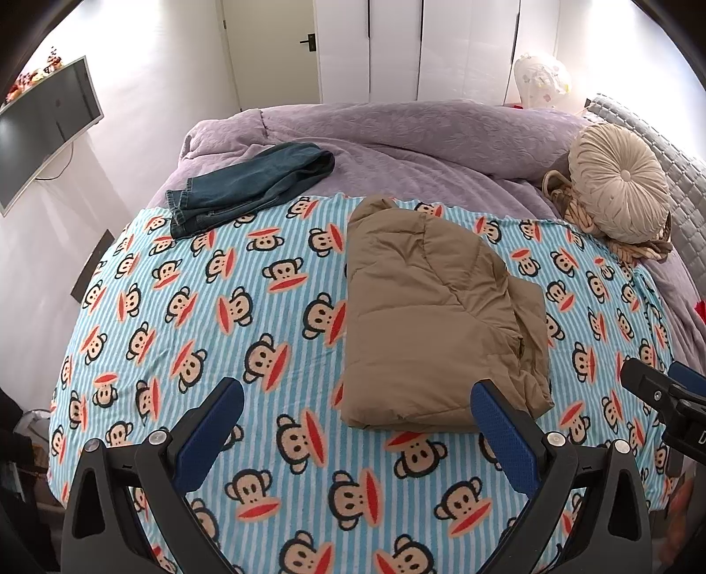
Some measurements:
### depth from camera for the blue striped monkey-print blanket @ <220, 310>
43.3 cm.

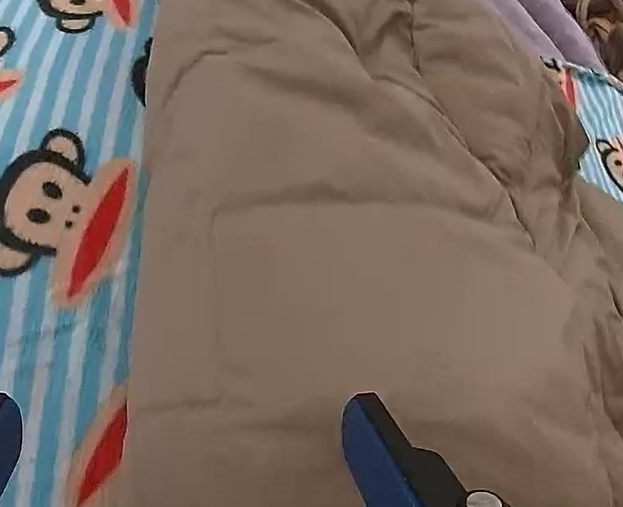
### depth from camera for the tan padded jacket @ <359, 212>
16.3 cm.

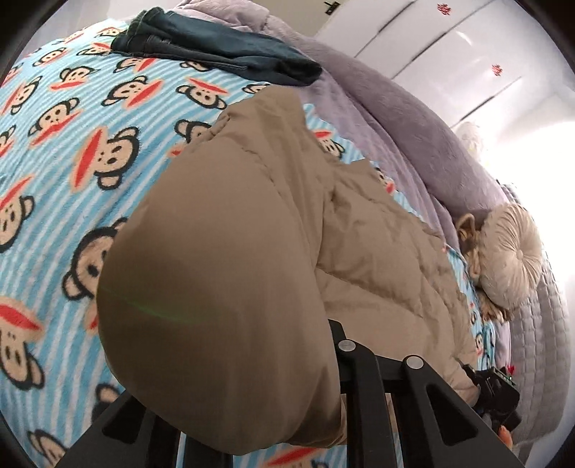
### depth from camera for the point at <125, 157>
15.4 cm.

